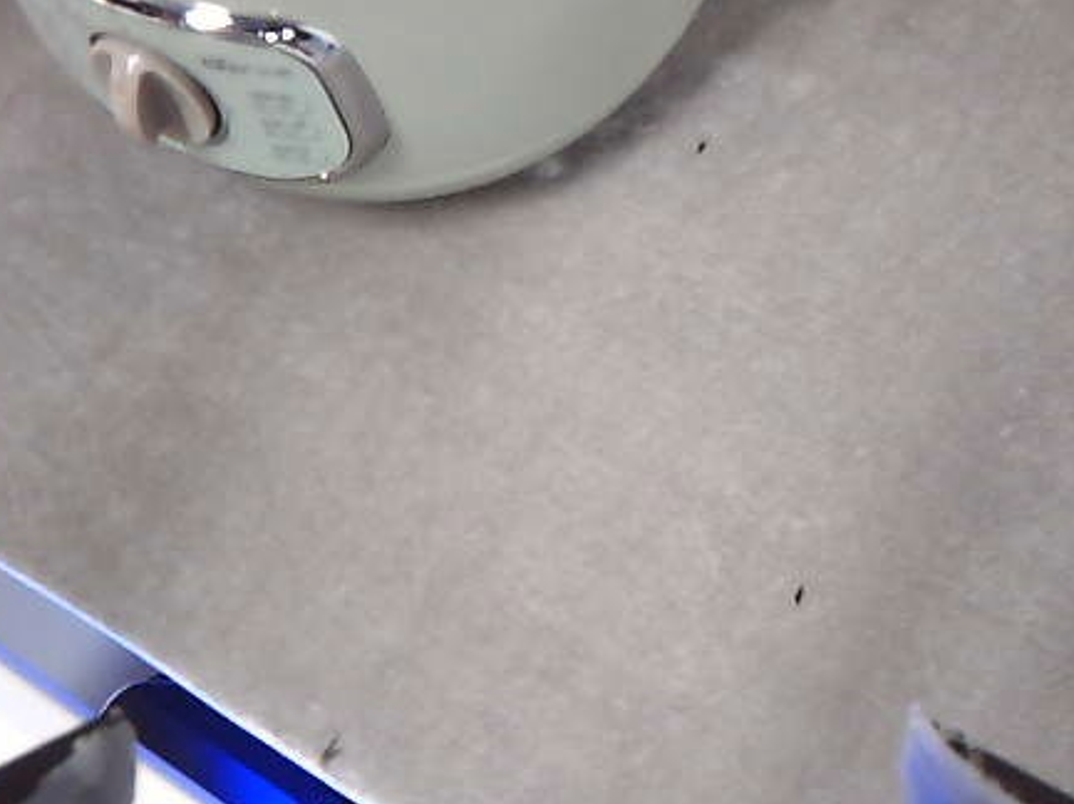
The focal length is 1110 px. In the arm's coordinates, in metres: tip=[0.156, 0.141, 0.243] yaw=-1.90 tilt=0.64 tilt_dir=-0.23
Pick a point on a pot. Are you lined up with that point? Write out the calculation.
Pot: at (474, 58)
Where the gripper would land if it went straight down: (586, 800)
Error right in the image ≈ -0.030 m
Error up in the image ≈ 0.203 m
Image right, in the arm's axes = (cos(yaw), sin(yaw)) = (cos(-1.90), sin(-1.90)) = (-0.323, -0.946)
Image up, in the arm's axes = (-sin(yaw), cos(yaw)) = (0.946, -0.323)
Move = error right · image right + error up · image up = -0.030 · (-0.323, -0.946) + 0.203 · (0.946, -0.323) = (0.202, -0.037) m
Target = tip + move = (0.156, 0.141) + (0.202, -0.037) = (0.358, 0.104) m
Length of the move = √(0.202² + (-0.037)²) = 0.205 m
Lined up (within 0.02 m)? 0.205 ≥ 0.02, so no
